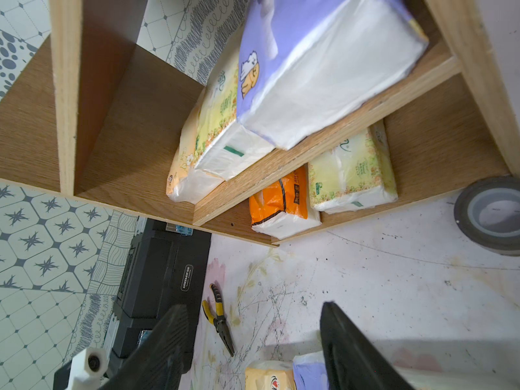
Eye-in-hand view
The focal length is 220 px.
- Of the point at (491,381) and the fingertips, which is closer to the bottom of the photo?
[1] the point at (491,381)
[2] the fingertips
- [1] the point at (491,381)
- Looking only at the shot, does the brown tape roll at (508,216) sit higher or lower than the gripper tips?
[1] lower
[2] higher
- [2] higher
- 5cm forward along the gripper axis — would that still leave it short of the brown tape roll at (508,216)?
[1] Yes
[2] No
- [1] Yes
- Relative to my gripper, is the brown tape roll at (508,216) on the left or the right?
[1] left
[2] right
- [2] right
